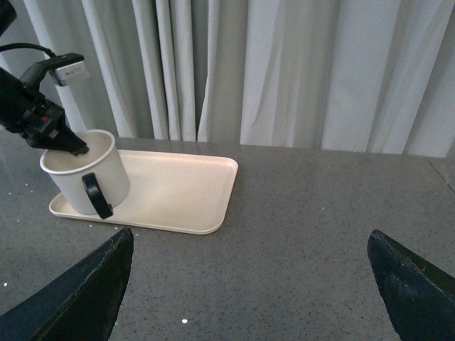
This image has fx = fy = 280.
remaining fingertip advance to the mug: 0.24 metres
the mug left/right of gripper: left
